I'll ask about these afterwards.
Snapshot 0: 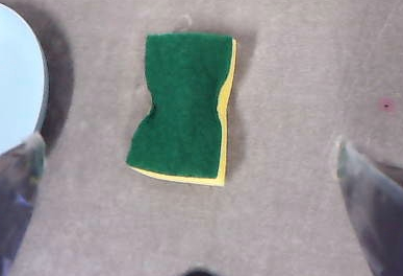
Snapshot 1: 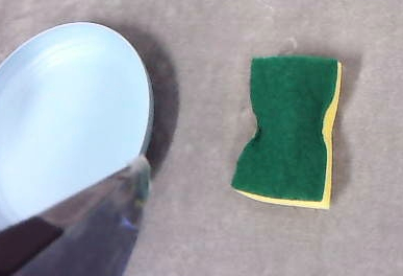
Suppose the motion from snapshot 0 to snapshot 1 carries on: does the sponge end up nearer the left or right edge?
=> Right
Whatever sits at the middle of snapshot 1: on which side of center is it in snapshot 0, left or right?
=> Left
